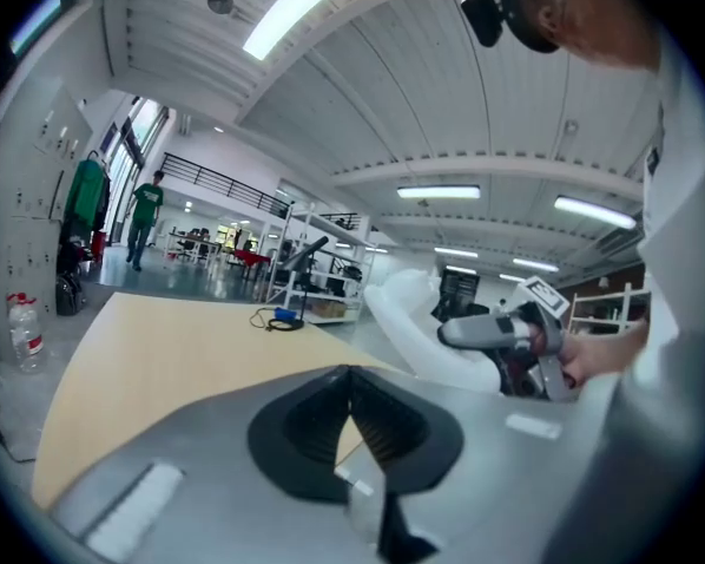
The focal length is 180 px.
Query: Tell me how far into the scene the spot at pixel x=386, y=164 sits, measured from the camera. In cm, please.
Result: 204.3 cm or so.
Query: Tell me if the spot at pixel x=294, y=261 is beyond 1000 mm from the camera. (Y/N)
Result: N
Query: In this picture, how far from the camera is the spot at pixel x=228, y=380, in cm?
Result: Estimated at 34.6 cm.
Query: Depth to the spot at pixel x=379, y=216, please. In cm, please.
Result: Somewhere near 380.2 cm.
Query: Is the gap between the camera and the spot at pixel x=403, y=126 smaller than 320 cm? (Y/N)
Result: Y
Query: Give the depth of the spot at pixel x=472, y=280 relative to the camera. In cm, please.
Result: 540.3 cm, roughly.
